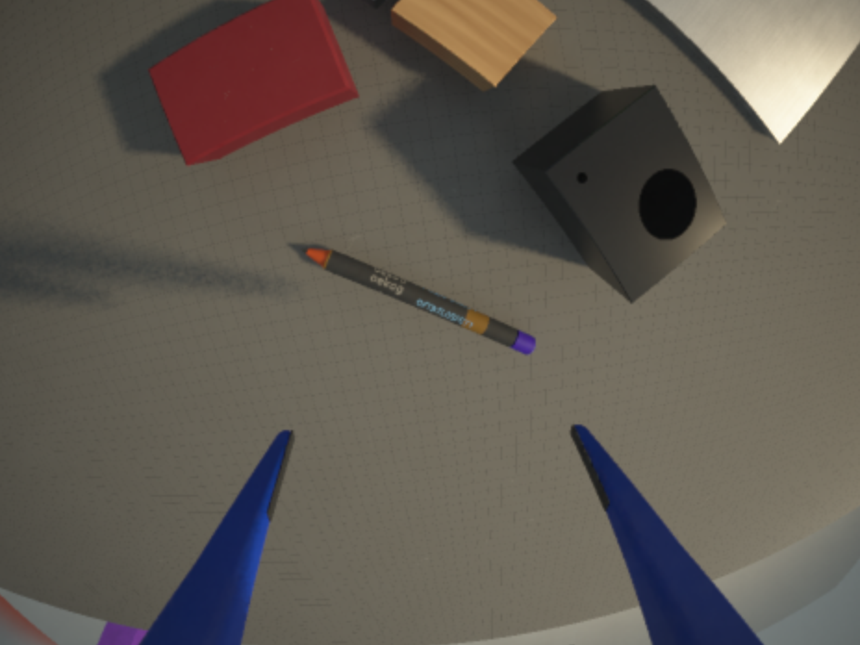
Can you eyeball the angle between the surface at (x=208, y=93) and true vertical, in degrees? ~90°.
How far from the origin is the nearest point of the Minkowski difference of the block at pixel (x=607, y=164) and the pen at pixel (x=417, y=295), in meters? ~0.044 m.
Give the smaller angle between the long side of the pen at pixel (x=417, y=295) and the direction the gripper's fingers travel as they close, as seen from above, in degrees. ~25°.
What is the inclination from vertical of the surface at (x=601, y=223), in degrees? ~90°.
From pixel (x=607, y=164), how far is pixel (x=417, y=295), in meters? ~0.099 m.
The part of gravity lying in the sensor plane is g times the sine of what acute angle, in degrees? ~25°.
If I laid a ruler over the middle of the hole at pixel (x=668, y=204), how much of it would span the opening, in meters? ~0.028 m.
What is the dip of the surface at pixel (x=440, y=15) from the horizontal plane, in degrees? ~0°.
